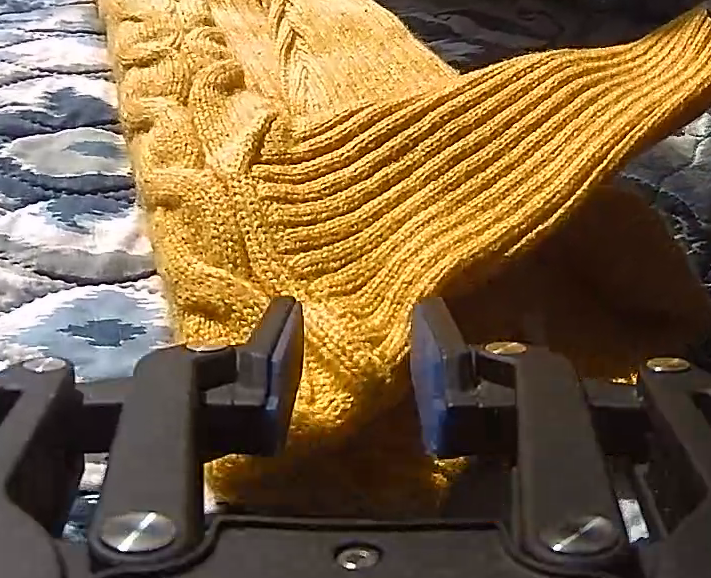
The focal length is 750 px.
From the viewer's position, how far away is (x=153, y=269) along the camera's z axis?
0.789 feet

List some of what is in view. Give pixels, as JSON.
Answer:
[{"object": "mustard-yellow cable-knit sweater", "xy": [248, 88]}]

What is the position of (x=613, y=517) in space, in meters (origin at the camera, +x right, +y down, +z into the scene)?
(0.024, 0.023, 0.067)

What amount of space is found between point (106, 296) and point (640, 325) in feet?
0.574

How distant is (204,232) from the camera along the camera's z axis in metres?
0.225

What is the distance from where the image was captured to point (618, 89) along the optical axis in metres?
0.236

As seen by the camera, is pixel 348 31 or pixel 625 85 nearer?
pixel 625 85

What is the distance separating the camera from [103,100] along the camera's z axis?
0.306 metres

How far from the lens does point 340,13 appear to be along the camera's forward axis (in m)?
0.359

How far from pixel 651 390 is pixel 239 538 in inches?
2.21

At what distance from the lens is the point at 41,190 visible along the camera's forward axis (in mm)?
253

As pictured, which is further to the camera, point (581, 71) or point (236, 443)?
point (581, 71)

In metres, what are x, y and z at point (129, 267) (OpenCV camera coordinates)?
(-0.074, -0.005, 0.237)

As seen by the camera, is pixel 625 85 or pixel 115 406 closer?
pixel 115 406

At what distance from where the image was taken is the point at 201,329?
206mm

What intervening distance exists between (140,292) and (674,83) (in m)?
0.194

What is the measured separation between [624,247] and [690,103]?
55mm

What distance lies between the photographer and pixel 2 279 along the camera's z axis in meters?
0.216
